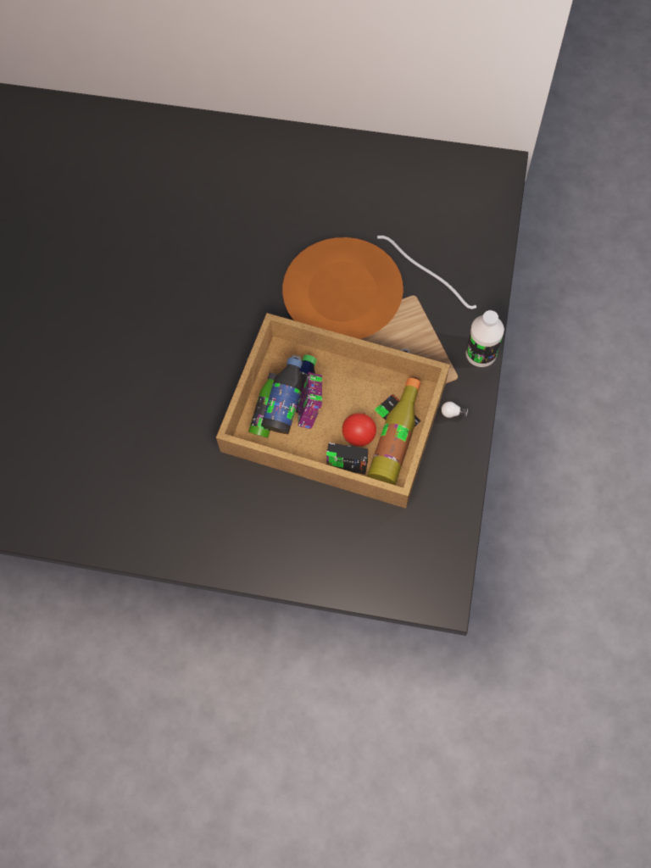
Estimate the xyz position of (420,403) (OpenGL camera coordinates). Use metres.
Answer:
(0.199, 0.063, -2.076)

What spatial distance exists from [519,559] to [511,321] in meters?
0.748

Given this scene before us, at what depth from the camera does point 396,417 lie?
78.74 inches

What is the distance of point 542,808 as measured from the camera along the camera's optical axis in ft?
8.116

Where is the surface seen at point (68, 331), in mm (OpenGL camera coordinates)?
(-565, 226, -2168)

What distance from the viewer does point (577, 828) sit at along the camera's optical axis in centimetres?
245.3

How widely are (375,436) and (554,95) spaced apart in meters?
1.870

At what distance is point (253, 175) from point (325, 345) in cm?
50.0

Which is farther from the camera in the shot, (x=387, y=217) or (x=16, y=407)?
(x=387, y=217)

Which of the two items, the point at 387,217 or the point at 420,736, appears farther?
the point at 420,736

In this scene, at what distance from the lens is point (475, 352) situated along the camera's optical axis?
2.061m

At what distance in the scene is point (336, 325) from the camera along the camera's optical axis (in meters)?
2.149

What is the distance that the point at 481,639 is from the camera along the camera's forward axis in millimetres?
2642

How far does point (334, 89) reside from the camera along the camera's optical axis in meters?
2.256

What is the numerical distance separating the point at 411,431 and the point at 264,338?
36.6 cm

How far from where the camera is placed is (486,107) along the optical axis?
2.220 m

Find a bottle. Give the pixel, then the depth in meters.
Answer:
(395,436), 1.982 meters

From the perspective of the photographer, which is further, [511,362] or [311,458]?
[511,362]
